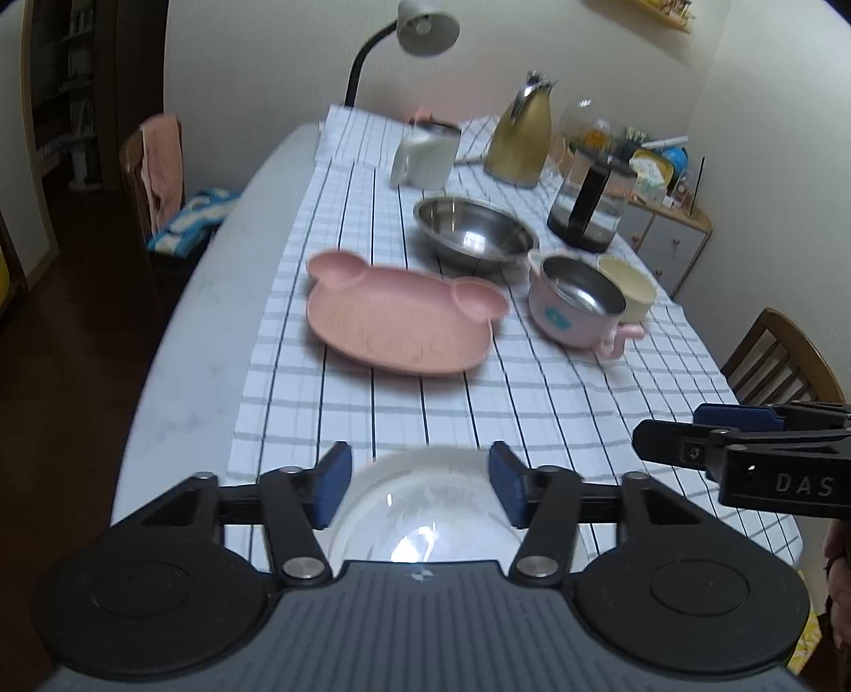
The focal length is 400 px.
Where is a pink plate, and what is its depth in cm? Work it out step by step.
Position in the image: (391, 318)
Endpoints: (308, 299), (492, 336)
Span in pixels = √((492 - 308)² + (336 - 299)²) = 188 px
Real span ≈ 19.8 cm
Depth = focal length × real span / span in pixels = 400 × 19.8 / 188 = 42.1 cm
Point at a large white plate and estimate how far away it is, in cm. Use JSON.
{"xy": [418, 505], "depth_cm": 28.5}
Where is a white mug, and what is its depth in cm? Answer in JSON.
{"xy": [426, 152], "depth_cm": 66.9}
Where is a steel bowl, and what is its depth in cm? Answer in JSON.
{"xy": [471, 234], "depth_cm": 60.3}
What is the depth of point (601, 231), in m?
0.674
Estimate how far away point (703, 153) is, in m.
1.058
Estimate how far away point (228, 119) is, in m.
0.981
